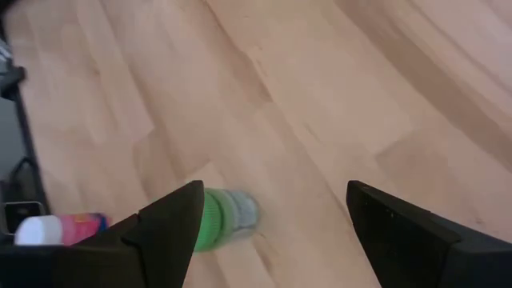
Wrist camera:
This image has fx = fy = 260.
In the wrist cam view, is the pink bottle up or down from where the gripper points, and by how much?
A) down: 0.107 m
B) up: 0.107 m
A)

What distance separates the pink bottle from the camera?
A) 0.118 m
B) 0.250 m
C) 0.528 m
B)

what's the side-to-side gap from the fingers to the pink bottle
A) left: 0.209 m
B) right: 0.209 m
A)

